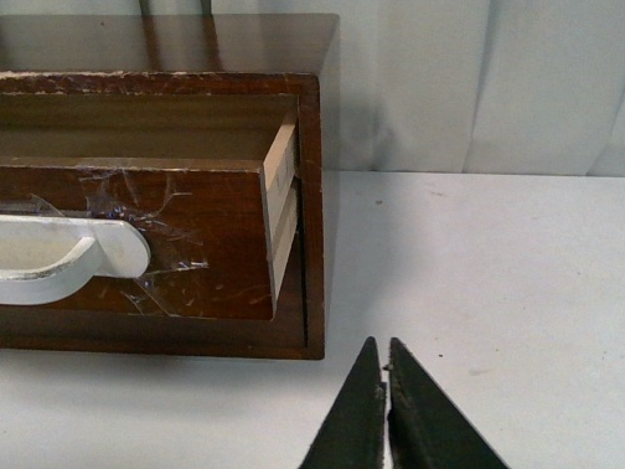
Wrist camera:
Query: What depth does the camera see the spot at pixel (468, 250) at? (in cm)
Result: 50.9 centimeters
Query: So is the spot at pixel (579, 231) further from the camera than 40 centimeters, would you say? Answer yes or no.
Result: yes
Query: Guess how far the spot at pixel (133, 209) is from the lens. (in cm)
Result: 20.9 centimeters
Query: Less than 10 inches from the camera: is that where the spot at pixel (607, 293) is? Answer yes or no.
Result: no
